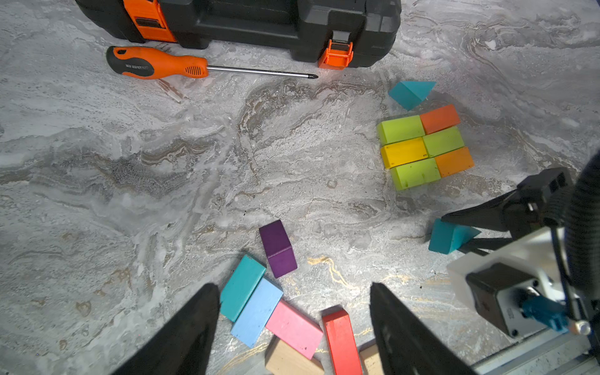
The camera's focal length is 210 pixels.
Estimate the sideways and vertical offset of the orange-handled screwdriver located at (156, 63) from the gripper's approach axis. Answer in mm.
166 mm left / 88 mm up
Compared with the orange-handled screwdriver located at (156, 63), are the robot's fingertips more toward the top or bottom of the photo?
bottom
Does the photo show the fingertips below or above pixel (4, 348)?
above
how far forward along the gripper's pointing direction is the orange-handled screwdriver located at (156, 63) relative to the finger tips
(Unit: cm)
approx. 21.8 cm
